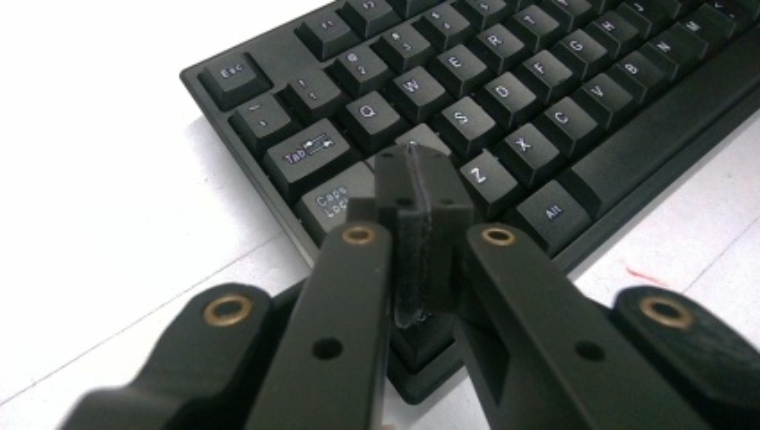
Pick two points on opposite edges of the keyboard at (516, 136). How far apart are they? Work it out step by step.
Actual size ≈ 16.8 cm
Edge pixels: (221, 136), (723, 136)
Size in the image = 723 - 221 = 502 px
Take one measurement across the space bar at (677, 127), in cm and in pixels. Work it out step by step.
Actual size ≈ 1.8 cm
Edge pixels: (656, 100), (689, 143)
Size in the image = sqrt((689 - 656)^2 + (143 - 100)^2) = 54 px
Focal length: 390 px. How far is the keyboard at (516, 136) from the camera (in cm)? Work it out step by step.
Distance = focal length * actual size / size in the image = 390 * 16.8 / 502 = 13.1 cm
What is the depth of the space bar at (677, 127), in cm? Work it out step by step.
Distance = focal length * actual size / size in the image = 390 * 1.8 / 54 = 13.0 cm
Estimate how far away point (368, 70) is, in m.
0.129
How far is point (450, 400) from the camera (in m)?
0.106
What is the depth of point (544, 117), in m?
0.127
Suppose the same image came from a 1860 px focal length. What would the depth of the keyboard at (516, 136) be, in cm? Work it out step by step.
Distance = focal length * actual size / size in the image = 1860 * 16.8 / 502 = 62.2 cm
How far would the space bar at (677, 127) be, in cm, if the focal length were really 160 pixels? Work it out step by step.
Distance = focal length * actual size / size in the image = 160 * 1.8 / 54 = 5.3 cm
